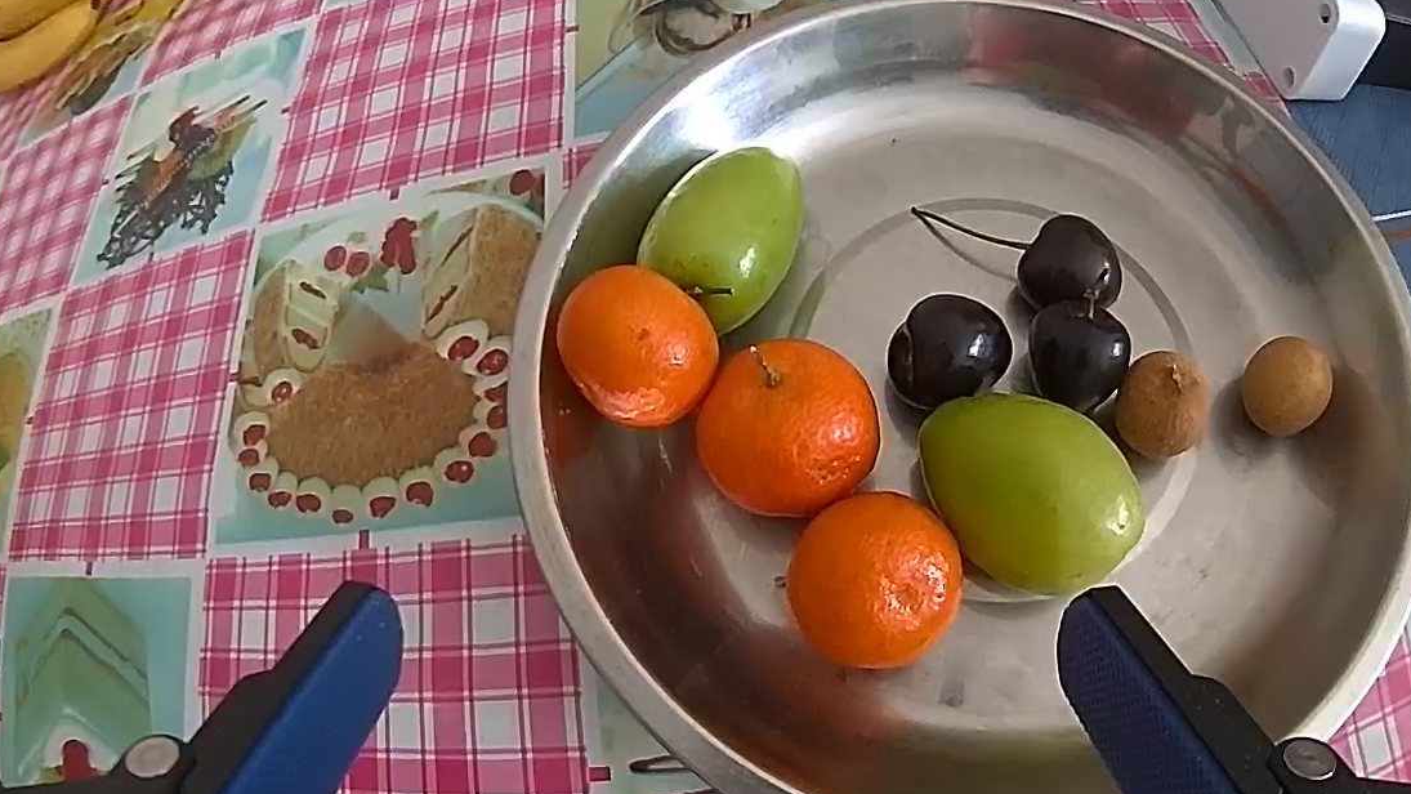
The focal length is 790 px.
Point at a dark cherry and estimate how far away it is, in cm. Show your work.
Pixel: (949, 351)
Edge pixels: (887, 366), (1006, 328)
Span in the image = √((1006 - 887)² + (366 - 328)²) = 125 px
True span ≈ 3.0 cm
Distance from the camera = focal length · true span / span in the image = 790 · 3.0 / 125 = 19.0 cm
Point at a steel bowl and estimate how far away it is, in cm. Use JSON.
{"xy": [991, 107], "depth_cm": 23.2}
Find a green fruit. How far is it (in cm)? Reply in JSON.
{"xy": [1034, 491], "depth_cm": 15.2}
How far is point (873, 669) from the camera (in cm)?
17.0
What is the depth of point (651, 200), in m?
0.213
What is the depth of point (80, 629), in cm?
19.4
